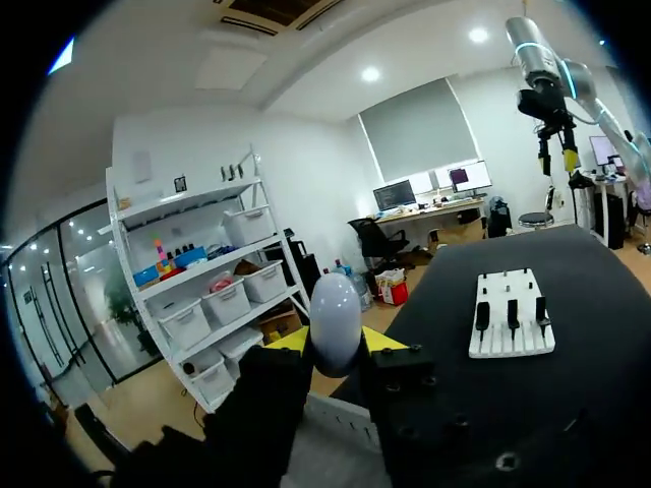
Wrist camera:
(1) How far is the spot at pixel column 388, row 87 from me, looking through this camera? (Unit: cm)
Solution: 228.6 cm
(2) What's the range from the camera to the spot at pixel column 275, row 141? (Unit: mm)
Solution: 2224 mm
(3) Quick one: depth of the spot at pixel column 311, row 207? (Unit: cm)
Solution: 252.1 cm
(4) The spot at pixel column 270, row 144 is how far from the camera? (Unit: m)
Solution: 2.174 m
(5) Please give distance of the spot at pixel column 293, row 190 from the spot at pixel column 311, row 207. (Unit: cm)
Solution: 31.1 cm
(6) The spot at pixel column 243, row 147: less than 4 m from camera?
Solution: Yes
